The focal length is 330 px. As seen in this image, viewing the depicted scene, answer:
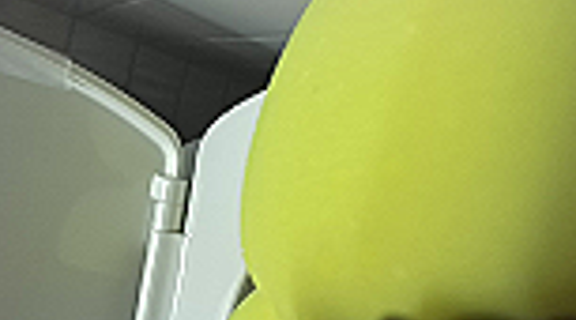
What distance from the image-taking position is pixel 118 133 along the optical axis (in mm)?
266

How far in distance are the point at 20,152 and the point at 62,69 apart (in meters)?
0.067

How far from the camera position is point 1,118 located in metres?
0.229

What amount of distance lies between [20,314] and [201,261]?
0.437 feet

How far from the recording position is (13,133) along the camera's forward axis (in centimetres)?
23.2

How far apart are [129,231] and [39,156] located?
0.087m

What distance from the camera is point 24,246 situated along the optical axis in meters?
0.238

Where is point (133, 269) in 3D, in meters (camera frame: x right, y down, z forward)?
(-0.129, 0.092, 0.273)

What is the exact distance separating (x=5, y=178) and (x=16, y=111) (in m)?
0.049

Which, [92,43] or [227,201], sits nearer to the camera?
[227,201]

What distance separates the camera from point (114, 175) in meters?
0.267

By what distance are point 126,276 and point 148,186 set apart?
7.7 centimetres

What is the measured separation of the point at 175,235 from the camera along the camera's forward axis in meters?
0.271

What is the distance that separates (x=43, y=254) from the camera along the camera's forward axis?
244 millimetres

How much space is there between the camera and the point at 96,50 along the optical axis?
0.582m

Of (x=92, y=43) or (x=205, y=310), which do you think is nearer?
(x=205, y=310)

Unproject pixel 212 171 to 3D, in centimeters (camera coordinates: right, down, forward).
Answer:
(-6.0, 0.9, 26.3)

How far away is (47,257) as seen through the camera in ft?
0.804

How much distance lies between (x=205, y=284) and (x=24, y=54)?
0.675ft

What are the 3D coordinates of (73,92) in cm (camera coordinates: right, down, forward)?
(-16.2, -5.1, 24.8)
